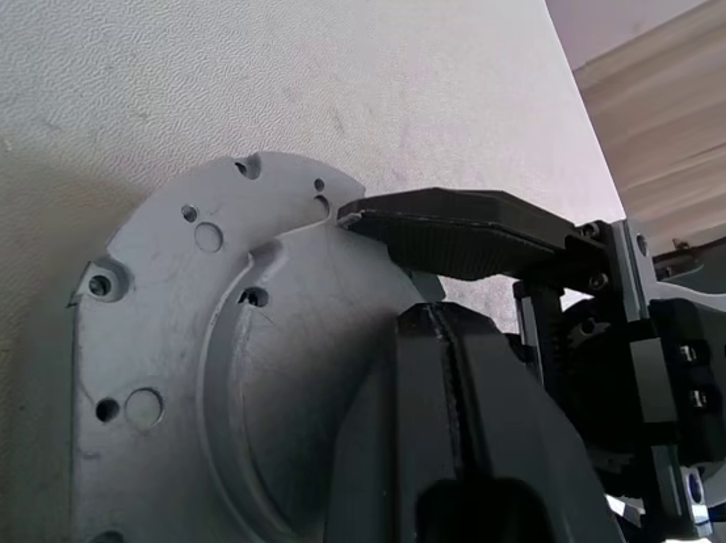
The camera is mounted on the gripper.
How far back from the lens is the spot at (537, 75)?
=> 41.8 cm
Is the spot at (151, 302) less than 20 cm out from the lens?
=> Yes
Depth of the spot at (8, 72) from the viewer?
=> 10.3 cm
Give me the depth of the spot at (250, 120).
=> 15.2 cm
